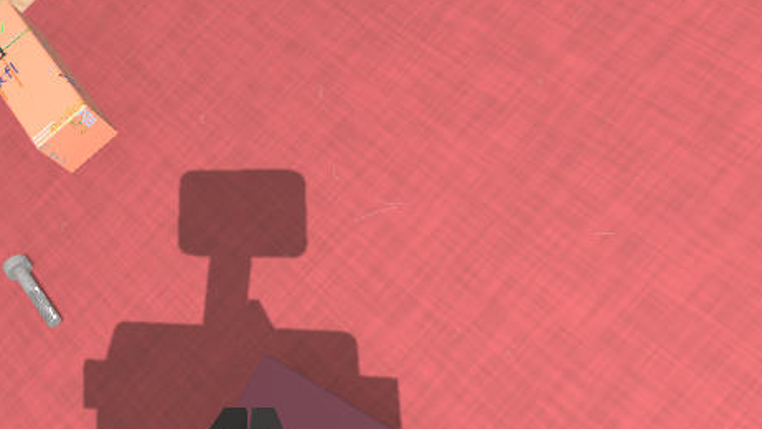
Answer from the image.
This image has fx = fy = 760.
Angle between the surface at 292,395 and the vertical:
90°
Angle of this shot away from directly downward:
25°
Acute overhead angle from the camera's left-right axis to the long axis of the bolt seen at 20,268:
48°
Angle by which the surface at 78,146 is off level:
90°
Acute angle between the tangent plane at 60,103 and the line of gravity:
90°
